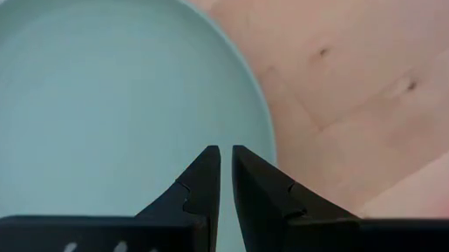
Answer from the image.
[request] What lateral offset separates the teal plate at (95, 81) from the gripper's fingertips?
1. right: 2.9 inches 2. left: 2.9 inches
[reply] 2.
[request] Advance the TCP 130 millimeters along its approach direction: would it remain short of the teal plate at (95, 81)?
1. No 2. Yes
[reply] 1.
